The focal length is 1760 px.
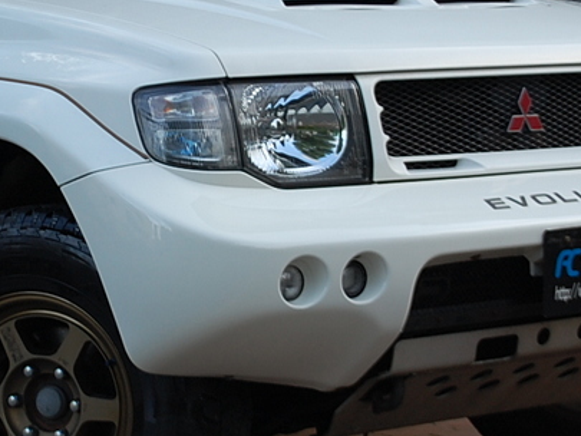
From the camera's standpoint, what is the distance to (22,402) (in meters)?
4.26

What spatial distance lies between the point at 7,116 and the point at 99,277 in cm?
46

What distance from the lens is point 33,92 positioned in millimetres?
4029

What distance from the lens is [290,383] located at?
3885 mm

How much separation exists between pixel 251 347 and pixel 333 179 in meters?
0.42

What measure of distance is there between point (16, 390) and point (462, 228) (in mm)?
1179

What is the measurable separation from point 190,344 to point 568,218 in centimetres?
94

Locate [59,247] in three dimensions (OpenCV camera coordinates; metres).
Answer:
(-0.53, 0.07, 3.99)

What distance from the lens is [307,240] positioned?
369 cm

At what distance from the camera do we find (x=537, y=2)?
492cm

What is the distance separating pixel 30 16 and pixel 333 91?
80 centimetres

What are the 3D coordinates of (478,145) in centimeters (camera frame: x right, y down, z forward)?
(44, -17, 418)

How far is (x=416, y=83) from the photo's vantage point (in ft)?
13.4

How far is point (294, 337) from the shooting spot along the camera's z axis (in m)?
3.76

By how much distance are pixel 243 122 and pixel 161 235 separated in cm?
32

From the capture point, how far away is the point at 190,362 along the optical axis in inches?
148

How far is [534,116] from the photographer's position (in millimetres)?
4271

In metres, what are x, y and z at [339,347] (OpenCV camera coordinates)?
(0.10, 0.28, 3.81)
